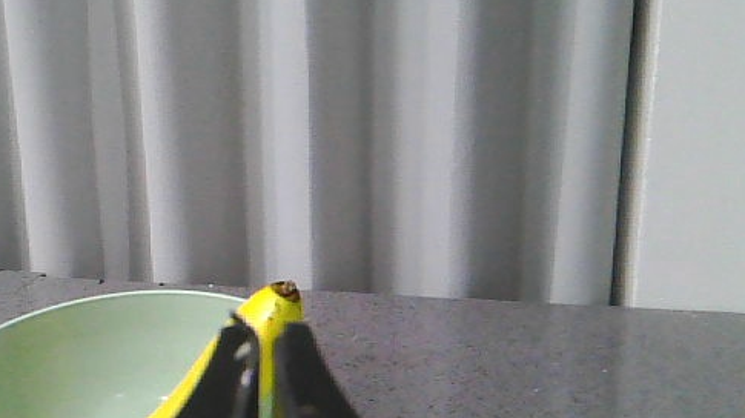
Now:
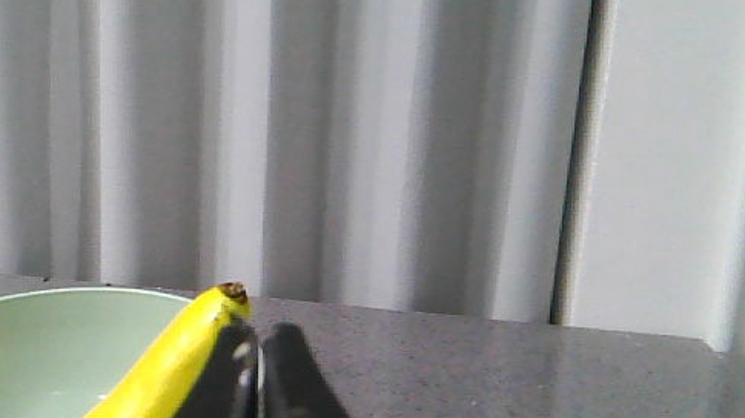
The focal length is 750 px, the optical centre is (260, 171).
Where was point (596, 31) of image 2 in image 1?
[646, 4]
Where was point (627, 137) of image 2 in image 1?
[683, 111]
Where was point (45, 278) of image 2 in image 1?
[100, 281]
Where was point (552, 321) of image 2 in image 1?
[613, 303]
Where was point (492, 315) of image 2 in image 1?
[550, 300]
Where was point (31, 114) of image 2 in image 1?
[77, 120]
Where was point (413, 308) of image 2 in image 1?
[469, 295]
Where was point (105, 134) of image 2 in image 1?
[150, 136]
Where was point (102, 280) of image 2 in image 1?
[155, 280]
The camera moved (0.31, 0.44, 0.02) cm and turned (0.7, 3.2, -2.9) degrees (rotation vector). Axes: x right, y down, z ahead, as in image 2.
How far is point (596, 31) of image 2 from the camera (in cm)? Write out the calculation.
In image 1: (646, 4)
Lens distortion: small
Corrected for the turn = (646, 4) rotated by (-0.7, -3.2, 2.9) degrees = (601, 36)
Shift in x = 601 - 596 = 5 px, too small to triangulate
Depth ≈ 62.8 cm
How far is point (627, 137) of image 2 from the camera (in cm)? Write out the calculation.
In image 1: (683, 111)
Lens distortion: small
Corrected for the turn = (683, 111) rotated by (-0.7, -3.2, 2.9) degrees = (631, 142)
Shift in y = 142 - 137 = 5 px, too small to triangulate
Depth ≈ 62.7 cm
